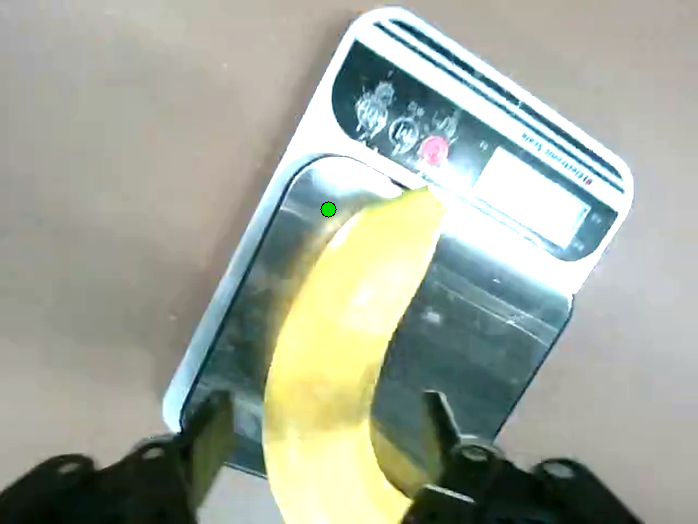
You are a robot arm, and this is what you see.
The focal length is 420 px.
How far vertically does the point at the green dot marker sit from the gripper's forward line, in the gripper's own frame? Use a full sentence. The up/down move of the end effector in its own frame that lines it up with the point at the green dot marker is 7.2cm up.
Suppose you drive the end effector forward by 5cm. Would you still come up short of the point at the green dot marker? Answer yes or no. no
